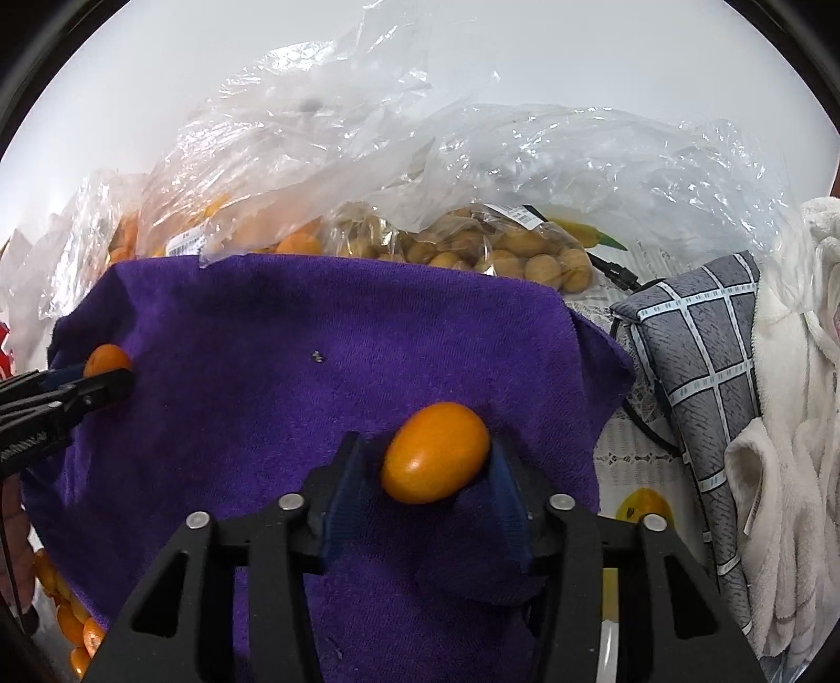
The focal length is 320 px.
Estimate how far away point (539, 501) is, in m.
0.075
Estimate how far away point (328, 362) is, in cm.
15.2
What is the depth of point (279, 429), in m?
0.133
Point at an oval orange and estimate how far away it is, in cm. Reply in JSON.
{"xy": [436, 454], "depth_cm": 10.1}
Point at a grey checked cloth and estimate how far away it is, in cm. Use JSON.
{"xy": [689, 323], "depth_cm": 12.1}
